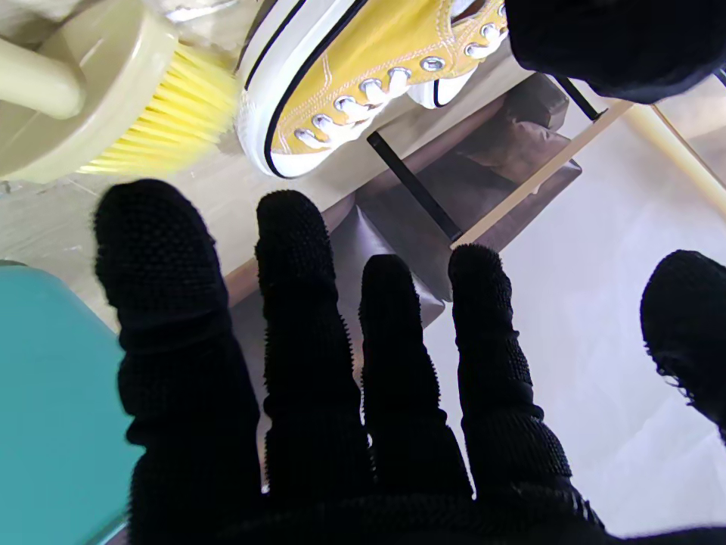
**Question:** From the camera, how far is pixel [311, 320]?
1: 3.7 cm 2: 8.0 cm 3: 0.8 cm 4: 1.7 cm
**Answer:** 2

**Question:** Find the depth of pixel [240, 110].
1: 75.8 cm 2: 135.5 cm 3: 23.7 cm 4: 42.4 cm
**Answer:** 3

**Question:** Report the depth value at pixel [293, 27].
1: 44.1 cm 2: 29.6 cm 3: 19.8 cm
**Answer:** 3

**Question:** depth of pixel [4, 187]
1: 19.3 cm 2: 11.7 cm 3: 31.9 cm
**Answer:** 1

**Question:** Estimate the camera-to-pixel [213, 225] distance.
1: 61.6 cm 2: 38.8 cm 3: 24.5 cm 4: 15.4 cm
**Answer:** 2

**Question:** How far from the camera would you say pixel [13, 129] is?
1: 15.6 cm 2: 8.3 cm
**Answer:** 1

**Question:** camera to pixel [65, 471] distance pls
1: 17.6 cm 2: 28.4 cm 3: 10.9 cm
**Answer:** 1

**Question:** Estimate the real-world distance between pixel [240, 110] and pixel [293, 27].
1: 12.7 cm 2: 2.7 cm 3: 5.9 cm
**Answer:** 3

